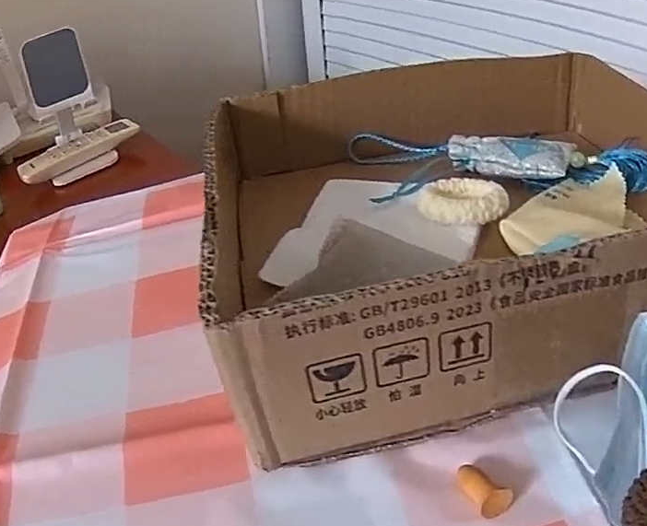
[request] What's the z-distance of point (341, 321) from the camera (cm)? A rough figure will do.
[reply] Roughly 23 centimeters.
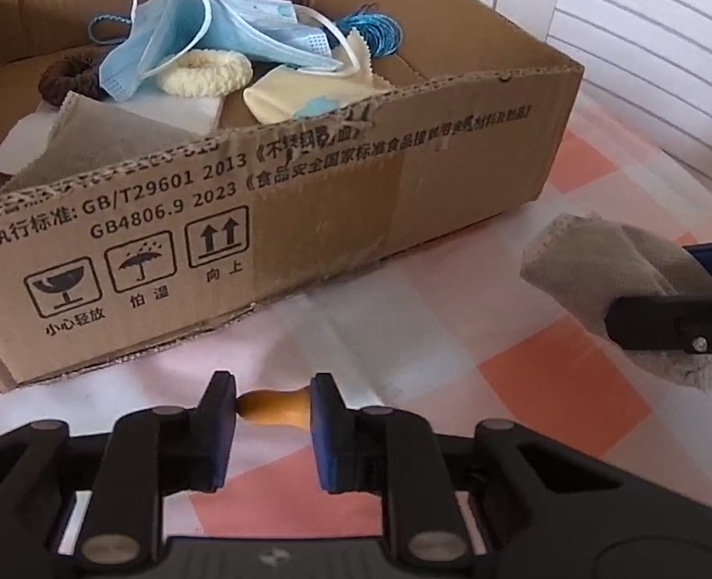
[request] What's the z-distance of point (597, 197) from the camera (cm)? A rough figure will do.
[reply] Roughly 28 centimeters.
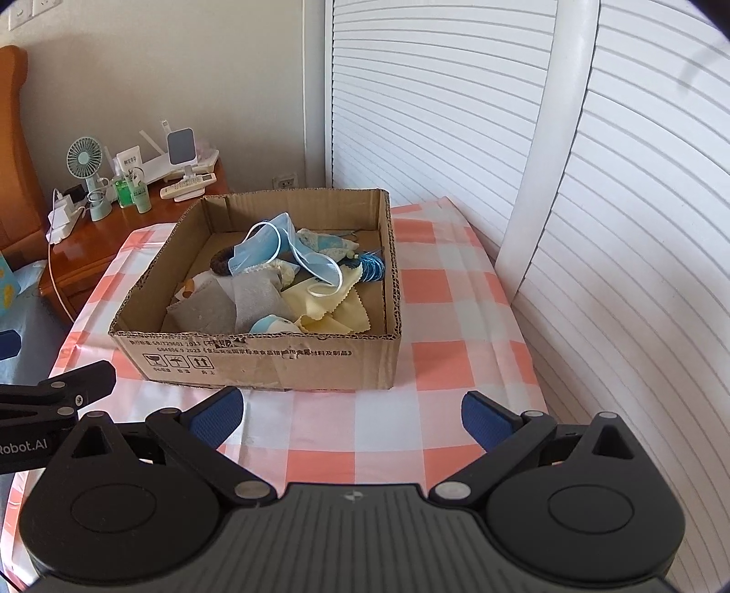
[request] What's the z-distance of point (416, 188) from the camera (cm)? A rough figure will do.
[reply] Roughly 63 centimeters.
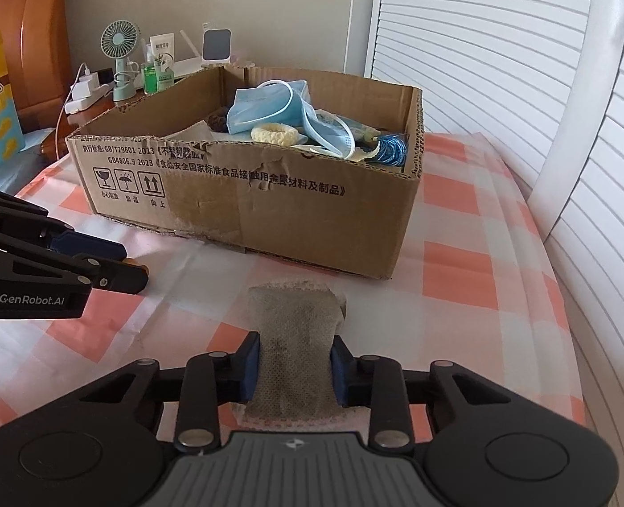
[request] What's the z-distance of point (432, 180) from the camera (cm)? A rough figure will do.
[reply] Roughly 31 centimeters.
